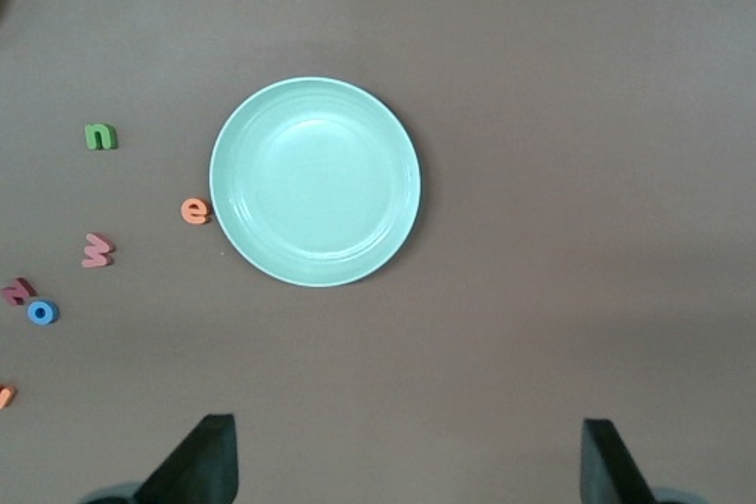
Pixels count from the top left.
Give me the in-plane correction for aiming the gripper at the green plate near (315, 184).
Left: 12.0 cm / up: 4.4 cm
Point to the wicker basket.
No wicker basket in view
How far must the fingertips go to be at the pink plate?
No pink plate in this image
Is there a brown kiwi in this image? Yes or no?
No
